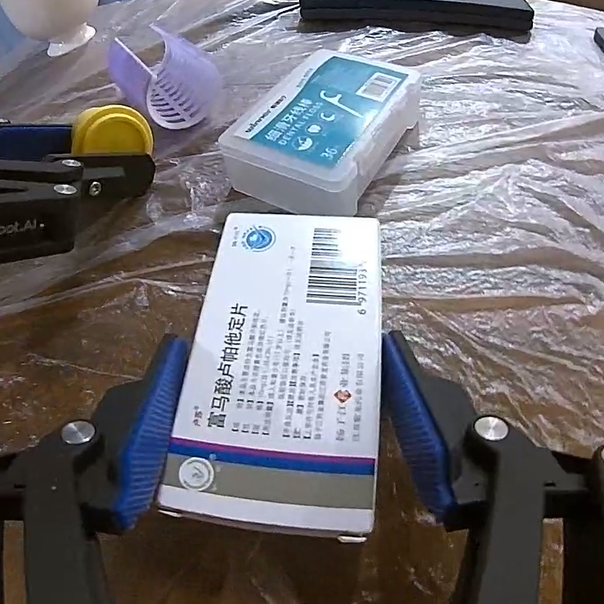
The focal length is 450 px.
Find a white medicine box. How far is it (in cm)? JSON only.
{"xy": [283, 366], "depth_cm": 10.9}
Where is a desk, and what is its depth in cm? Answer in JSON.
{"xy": [30, 382], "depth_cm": 13.7}
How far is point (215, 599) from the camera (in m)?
0.090
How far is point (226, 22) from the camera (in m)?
0.291
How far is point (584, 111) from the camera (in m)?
0.191
